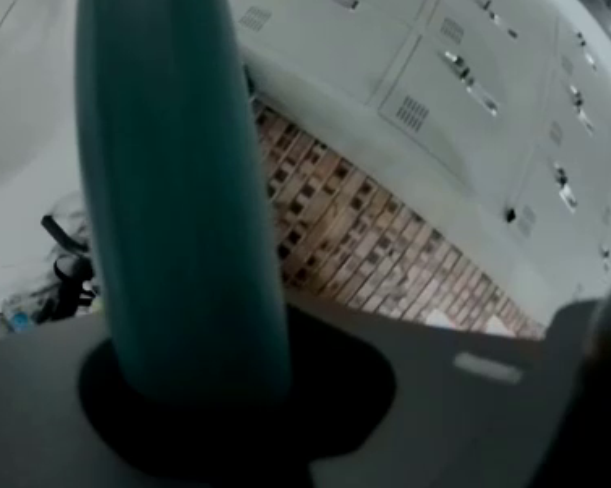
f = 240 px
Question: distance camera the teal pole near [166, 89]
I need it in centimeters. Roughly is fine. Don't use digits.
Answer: five centimetres

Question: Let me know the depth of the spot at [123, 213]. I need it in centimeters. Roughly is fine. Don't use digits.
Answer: five centimetres

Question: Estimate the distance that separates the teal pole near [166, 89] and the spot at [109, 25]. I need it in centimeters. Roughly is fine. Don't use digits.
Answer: three centimetres

